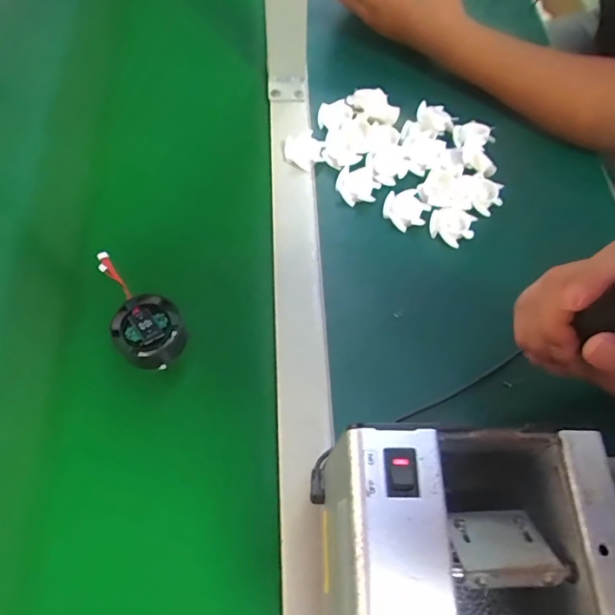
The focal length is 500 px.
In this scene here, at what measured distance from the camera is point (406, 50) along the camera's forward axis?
559 millimetres

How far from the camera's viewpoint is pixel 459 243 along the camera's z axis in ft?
1.49

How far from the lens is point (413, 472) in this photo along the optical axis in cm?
22.1

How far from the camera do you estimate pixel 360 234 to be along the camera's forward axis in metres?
0.46

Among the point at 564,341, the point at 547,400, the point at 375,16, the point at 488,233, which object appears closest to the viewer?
the point at 564,341

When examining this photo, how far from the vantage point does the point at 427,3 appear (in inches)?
19.25

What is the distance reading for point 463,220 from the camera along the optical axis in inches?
17.93

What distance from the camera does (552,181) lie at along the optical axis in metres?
0.48

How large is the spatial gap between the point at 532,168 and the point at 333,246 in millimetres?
215

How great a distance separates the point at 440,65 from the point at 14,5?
1.823 ft

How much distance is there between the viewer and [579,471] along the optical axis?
0.23 metres

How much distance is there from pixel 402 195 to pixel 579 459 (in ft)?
0.97

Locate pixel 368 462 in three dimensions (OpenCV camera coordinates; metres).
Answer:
(0.028, 0.070, 0.223)

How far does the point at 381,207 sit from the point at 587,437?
292mm

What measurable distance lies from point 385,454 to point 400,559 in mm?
43

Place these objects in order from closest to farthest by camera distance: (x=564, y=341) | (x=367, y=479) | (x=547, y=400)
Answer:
1. (x=367, y=479)
2. (x=564, y=341)
3. (x=547, y=400)

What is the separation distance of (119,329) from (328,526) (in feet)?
0.67

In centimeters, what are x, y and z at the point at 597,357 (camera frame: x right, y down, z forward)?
(14.7, 2.5, 25.1)

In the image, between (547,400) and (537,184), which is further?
(537,184)

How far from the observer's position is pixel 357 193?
0.47 metres

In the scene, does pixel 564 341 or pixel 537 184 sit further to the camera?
pixel 537 184

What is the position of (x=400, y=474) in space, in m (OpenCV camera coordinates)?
(0.041, 0.074, 0.220)
